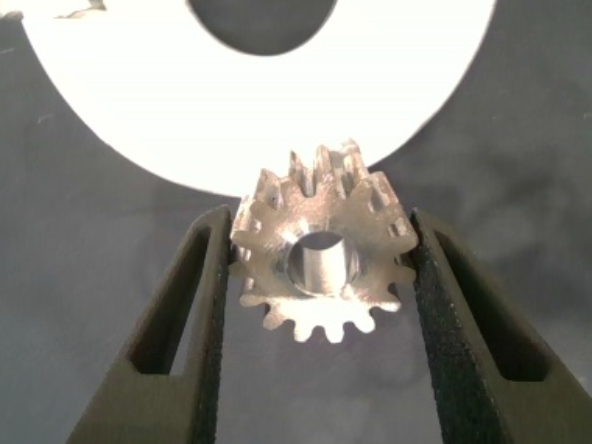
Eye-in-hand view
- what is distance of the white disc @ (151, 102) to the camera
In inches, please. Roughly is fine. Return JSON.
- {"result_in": 6}
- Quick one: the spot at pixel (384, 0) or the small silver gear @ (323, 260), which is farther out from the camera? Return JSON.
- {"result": "spot at pixel (384, 0)"}
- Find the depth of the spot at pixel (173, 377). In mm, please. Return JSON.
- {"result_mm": 73}
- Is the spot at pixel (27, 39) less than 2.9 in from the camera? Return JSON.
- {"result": false}
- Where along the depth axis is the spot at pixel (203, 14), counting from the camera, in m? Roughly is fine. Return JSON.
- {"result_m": 0.16}
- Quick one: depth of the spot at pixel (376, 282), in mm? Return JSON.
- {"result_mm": 113}
